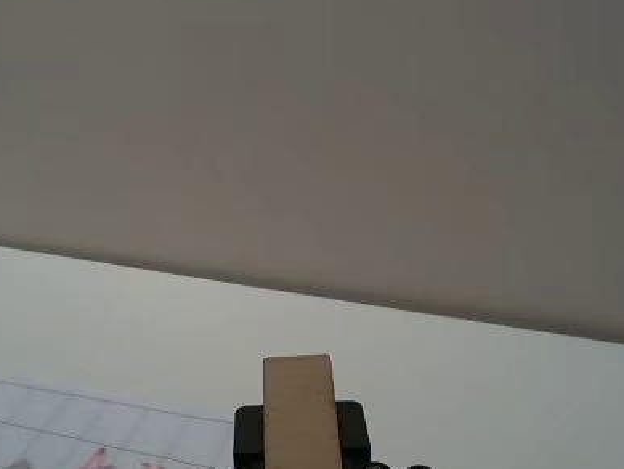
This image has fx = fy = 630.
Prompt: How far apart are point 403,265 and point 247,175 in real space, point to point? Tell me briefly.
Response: I'd say 116 mm.

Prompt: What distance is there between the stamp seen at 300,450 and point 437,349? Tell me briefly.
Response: Roughly 252 mm.

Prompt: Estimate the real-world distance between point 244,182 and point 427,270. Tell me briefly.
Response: Best guess: 131 mm.

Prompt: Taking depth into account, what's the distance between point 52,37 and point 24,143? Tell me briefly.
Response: They're about 91 mm apart.

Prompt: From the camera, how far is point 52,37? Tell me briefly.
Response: I'd say 403 mm.

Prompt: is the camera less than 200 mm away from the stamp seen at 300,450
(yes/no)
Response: Yes

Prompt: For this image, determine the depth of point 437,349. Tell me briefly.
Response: Roughly 383 mm.

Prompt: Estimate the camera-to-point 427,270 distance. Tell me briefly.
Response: Looks like 404 mm.

